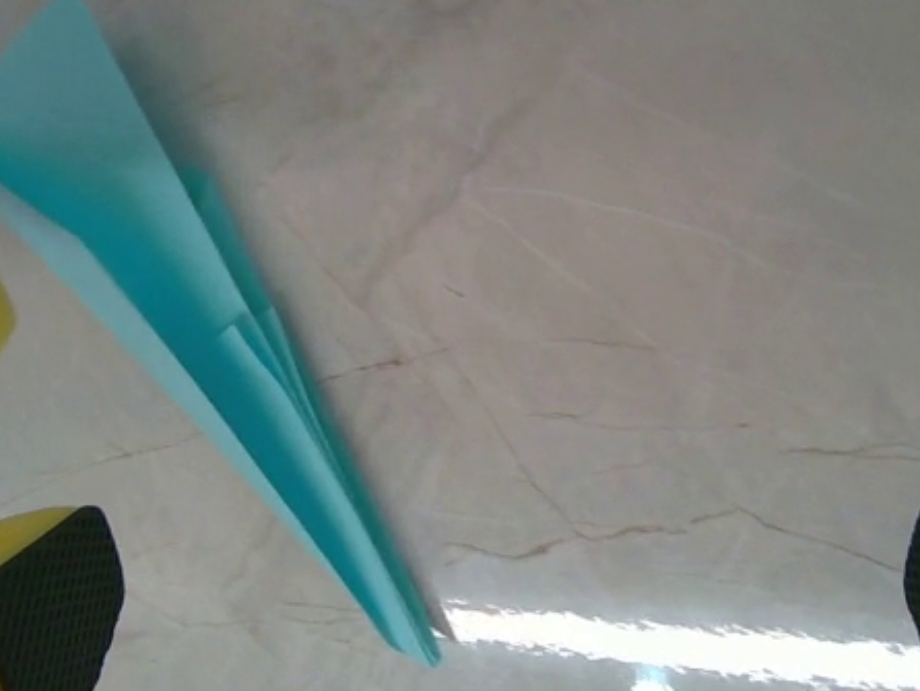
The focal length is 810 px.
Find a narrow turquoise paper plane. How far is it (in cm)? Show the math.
Pixel: (52, 141)
Edge pixels: (1, 56), (432, 663)
Size in the image = √((432 − 1)² + (663 − 56)²) = 744 px
True size ≈ 20.3 cm
Distance = focal length × true size ÷ size in the image = 810 × 20.3 ÷ 744 = 22.1 cm
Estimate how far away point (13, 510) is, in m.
0.252
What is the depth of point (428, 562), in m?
0.194
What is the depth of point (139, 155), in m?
0.216
